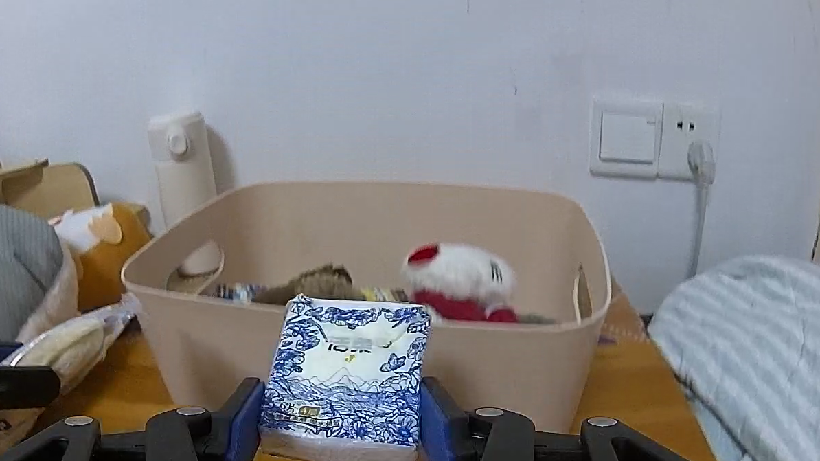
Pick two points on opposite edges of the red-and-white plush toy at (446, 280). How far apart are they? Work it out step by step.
True span ≈ 6.7 cm
Endpoints: (405, 279), (515, 284)
Span in the image = √((515 - 405)² + (284 - 279)²) = 110 px
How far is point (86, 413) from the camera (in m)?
0.365
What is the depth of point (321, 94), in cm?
52.5
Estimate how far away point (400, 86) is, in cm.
51.0
